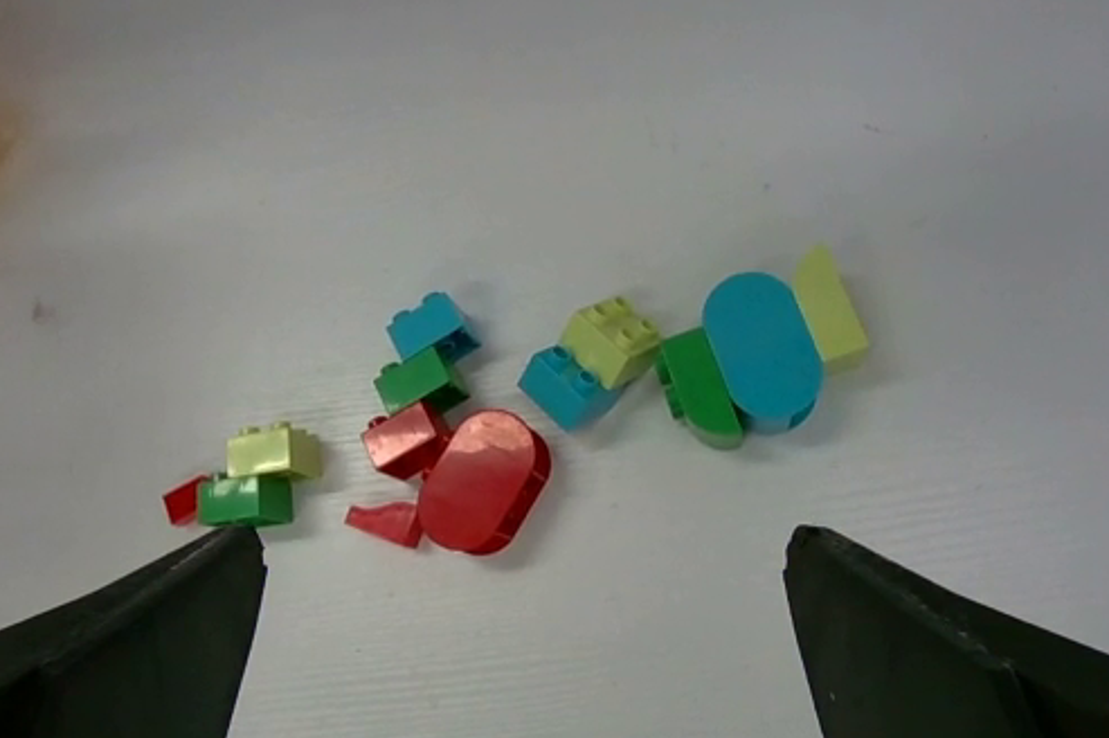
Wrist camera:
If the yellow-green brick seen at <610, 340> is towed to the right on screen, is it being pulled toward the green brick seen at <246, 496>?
No.
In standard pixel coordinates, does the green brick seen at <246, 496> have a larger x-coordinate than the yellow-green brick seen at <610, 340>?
No.
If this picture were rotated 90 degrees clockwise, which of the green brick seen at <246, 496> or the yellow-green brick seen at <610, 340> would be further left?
The green brick.
